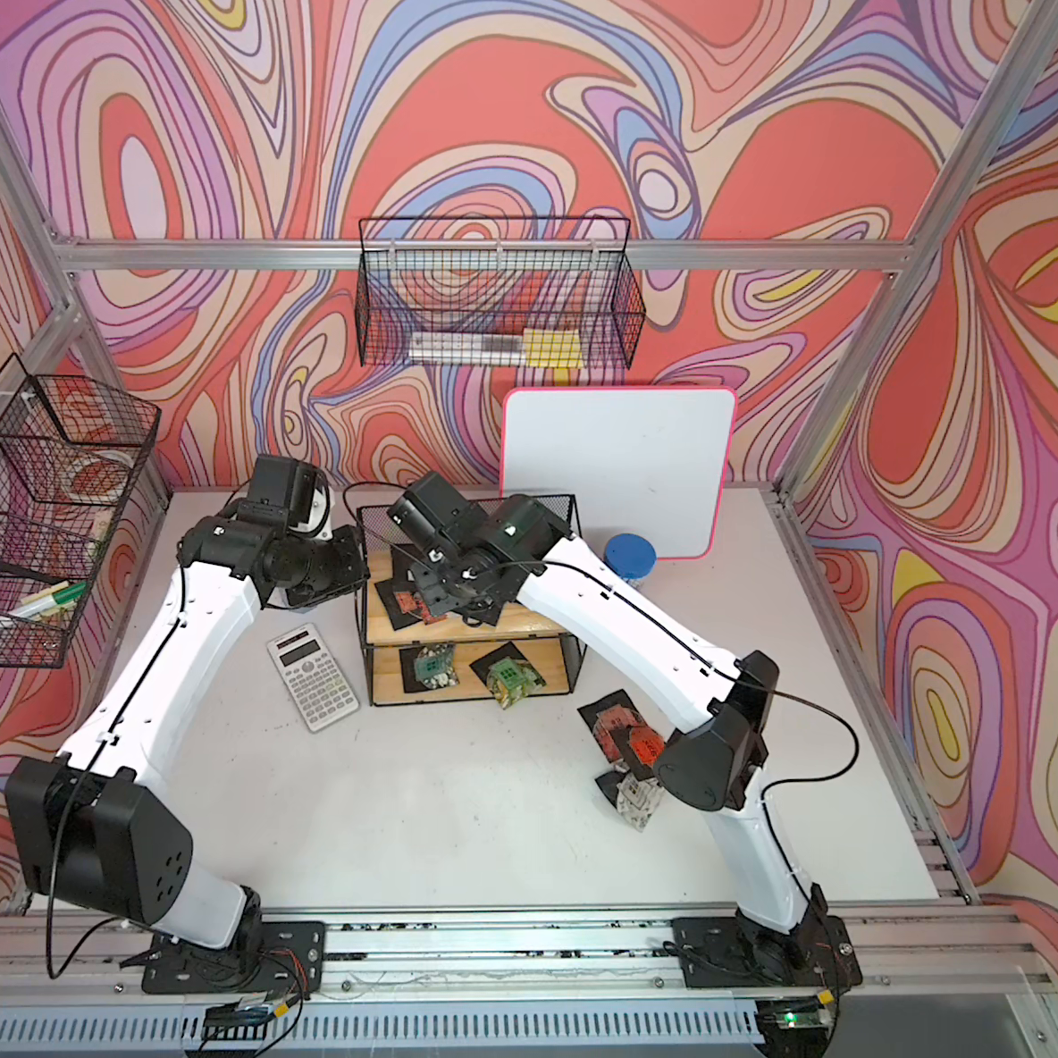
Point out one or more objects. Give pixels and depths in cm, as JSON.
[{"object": "white strip box in basket", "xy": [427, 350], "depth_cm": 83.6}, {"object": "white scientific calculator", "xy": [309, 672], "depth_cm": 97.1}]
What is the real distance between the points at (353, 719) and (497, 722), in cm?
20.6
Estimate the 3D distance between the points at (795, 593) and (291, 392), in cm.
90.6
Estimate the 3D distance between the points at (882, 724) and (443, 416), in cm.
83.8
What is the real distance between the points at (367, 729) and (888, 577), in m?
0.812
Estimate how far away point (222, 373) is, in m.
1.079
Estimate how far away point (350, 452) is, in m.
1.201
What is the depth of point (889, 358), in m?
0.987
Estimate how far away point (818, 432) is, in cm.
114.7
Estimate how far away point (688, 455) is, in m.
0.990
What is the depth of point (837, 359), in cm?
105.9
